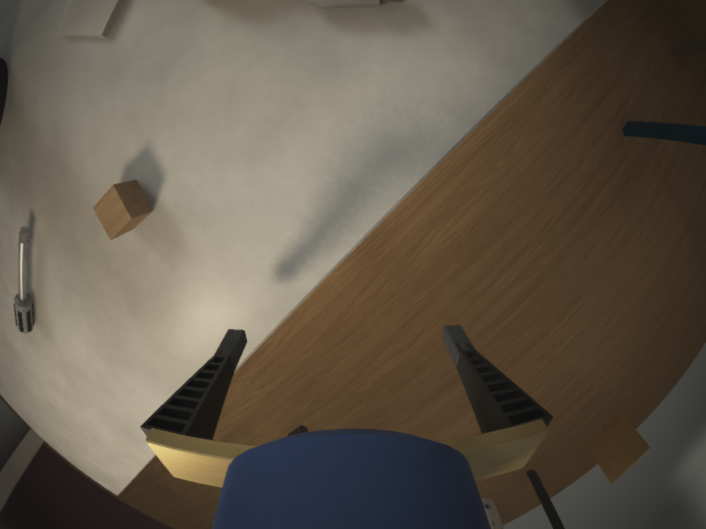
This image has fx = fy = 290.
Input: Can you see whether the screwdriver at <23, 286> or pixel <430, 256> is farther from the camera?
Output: Pixel <430, 256>.
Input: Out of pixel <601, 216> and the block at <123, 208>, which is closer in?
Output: The block at <123, 208>.
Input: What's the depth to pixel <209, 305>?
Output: Approximately 16.0cm.
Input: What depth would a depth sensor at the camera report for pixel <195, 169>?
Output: Approximately 13.2cm.
